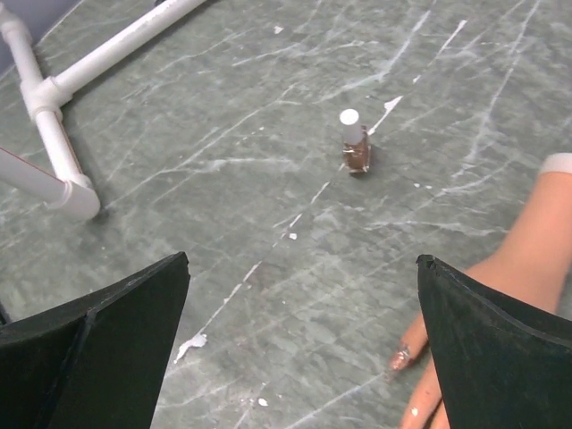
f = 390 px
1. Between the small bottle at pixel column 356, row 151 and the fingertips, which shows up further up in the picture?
the small bottle at pixel column 356, row 151
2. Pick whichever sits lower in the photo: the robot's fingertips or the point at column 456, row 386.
the point at column 456, row 386
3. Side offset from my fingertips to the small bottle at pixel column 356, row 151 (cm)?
right: 4.1
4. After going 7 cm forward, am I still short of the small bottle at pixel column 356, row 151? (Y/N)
Y
